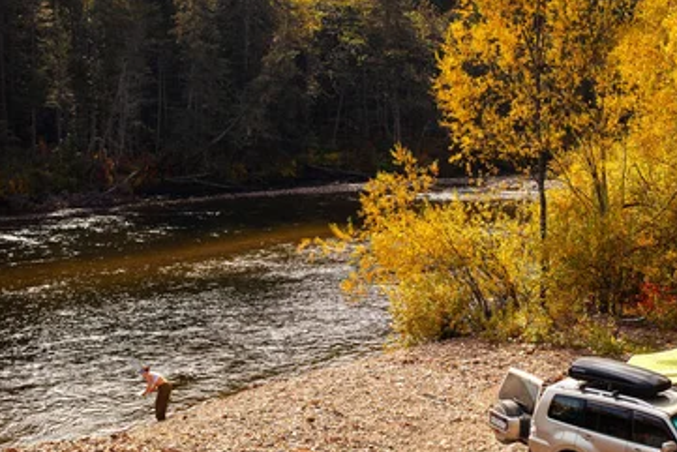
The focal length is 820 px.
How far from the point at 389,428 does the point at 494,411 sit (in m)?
3.06

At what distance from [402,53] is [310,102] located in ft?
33.3

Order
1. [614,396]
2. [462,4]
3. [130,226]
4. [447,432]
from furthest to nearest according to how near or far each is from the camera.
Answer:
[130,226], [462,4], [447,432], [614,396]

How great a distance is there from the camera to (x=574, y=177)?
24.5 metres

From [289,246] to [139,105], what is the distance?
3167 centimetres

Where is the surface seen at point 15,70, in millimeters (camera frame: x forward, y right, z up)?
(64720, -24294, 11812)

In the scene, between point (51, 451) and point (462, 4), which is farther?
point (462, 4)

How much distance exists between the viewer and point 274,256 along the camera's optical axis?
140 ft

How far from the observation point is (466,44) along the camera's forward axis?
23587mm

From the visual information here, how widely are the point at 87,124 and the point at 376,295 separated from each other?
4213cm

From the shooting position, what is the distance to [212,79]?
71192mm

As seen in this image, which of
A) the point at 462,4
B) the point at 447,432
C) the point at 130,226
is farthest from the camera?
the point at 130,226

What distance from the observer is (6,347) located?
2790cm

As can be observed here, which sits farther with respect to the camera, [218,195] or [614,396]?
[218,195]

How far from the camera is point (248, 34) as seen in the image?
7576cm

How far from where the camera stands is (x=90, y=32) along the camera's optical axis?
68601 millimetres

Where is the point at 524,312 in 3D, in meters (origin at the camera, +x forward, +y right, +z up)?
(23.66, 5.46, -2.54)

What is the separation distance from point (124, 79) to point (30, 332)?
4005cm

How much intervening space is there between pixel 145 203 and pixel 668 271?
46.3 meters

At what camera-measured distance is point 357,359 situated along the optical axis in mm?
25802

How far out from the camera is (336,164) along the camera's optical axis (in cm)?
7939

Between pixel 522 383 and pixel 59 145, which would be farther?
pixel 59 145

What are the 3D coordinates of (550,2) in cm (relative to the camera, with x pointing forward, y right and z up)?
(2298, 608, 642)
